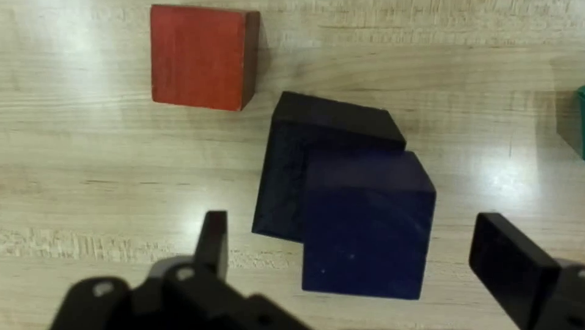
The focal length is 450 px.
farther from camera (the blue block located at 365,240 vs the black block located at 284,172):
the black block
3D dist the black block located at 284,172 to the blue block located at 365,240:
2.4 in
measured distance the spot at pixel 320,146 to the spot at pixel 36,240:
9.7 in
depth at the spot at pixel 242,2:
10.5 in
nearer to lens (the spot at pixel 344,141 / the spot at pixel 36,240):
the spot at pixel 344,141
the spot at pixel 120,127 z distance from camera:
11.7 in
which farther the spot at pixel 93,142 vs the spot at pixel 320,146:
the spot at pixel 93,142
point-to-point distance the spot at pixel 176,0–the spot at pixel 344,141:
5.4 in
